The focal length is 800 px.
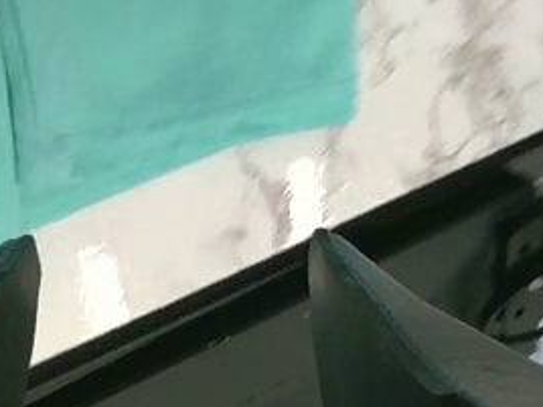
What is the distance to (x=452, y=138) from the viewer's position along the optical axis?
0.342 metres

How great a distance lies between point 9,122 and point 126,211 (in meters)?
0.055

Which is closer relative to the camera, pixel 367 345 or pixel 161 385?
pixel 367 345

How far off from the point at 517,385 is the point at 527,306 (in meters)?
0.342

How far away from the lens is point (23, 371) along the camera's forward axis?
0.137 meters

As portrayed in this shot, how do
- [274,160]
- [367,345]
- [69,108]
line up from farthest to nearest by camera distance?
[274,160], [69,108], [367,345]

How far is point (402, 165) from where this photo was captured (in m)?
0.332

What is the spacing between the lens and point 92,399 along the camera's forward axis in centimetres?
29.5

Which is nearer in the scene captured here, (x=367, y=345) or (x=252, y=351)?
(x=367, y=345)

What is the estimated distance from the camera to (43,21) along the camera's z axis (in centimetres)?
22.0

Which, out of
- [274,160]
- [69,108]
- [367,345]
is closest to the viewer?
[367,345]

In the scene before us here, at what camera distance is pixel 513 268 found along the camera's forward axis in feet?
1.284

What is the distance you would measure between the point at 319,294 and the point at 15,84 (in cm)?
12.6

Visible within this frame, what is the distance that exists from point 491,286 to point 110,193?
0.711 feet

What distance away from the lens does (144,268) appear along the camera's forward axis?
282 millimetres

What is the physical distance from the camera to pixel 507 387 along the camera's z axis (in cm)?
8.5

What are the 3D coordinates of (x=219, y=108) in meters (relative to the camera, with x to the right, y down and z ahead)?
(-0.018, -0.032, 0.268)

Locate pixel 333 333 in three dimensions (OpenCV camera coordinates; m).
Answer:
(0.010, 0.021, 0.131)

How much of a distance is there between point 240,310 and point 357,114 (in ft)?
0.294

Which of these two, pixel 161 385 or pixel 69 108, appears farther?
pixel 161 385

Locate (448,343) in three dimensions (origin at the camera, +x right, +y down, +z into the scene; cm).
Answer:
(2.1, 1.6, 9.8)

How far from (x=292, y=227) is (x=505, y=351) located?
0.712 ft

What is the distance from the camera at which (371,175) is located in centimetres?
32.4
